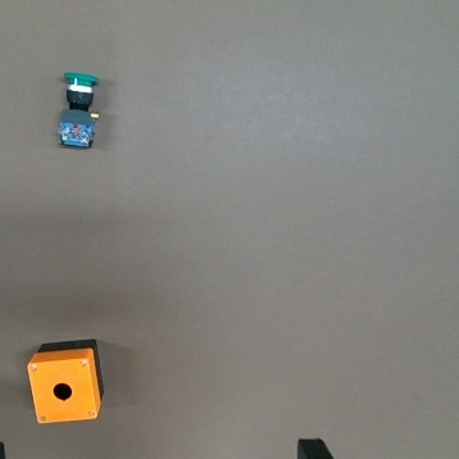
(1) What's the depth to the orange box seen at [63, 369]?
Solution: Somewhere near 58 cm.
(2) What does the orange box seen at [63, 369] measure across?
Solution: Just about 8 cm.
